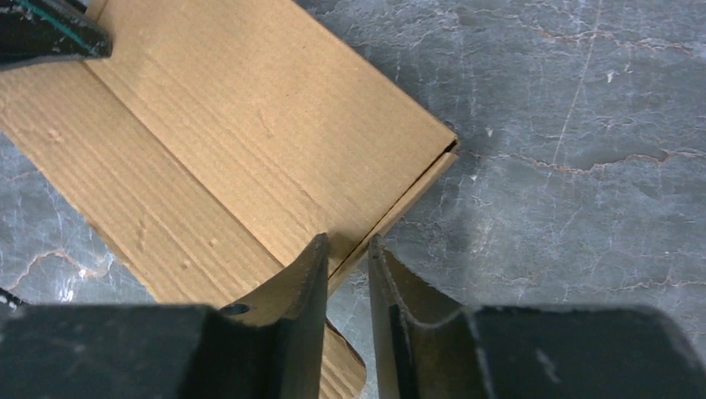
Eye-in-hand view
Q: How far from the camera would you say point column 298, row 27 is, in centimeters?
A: 15.2 cm.
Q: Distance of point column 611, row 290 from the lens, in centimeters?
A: 17.0 cm.
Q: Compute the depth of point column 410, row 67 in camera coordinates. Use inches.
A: 7.4 in.
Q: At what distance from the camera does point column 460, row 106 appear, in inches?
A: 7.2 in.
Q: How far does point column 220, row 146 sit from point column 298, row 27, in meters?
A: 0.062 m.
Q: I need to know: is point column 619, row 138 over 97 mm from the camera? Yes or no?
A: Yes.
